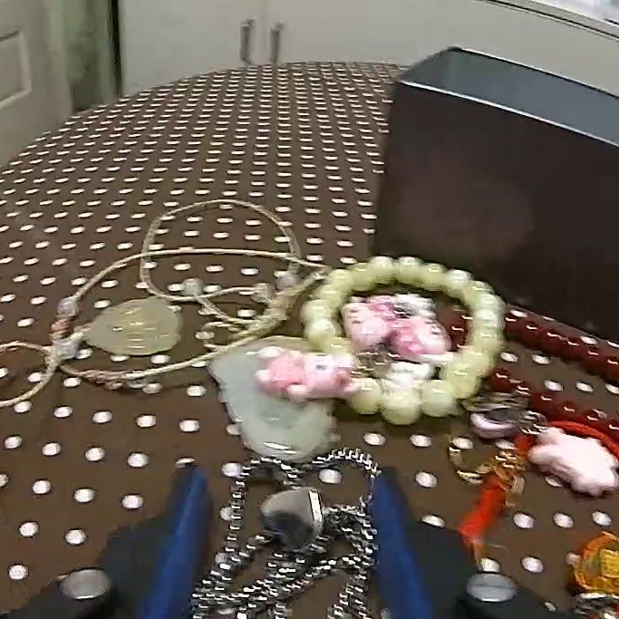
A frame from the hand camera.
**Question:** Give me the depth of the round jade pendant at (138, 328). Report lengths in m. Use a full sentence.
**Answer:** Measured from the camera, the round jade pendant at (138, 328) is 0.164 m away.

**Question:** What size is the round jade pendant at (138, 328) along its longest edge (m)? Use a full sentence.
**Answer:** At its longest, the round jade pendant at (138, 328) measures roughly 0.030 m.

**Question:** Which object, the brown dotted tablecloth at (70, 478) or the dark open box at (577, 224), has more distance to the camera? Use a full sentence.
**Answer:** Comparing how far the brown dotted tablecloth at (70, 478) and the dark open box at (577, 224) are from the camera, the farther is the dark open box.

